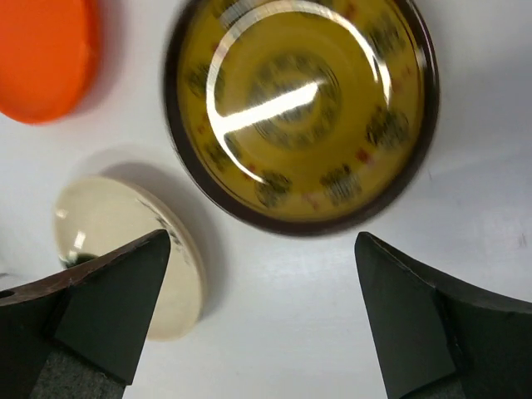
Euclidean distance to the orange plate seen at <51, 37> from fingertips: 0.223 meters
